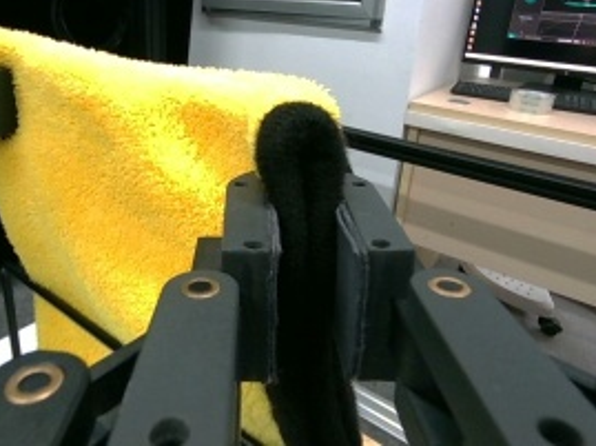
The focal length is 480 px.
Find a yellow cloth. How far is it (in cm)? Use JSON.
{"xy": [122, 156], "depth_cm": 14.9}
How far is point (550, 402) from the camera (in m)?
0.05
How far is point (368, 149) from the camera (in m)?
1.06
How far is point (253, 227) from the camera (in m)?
0.08
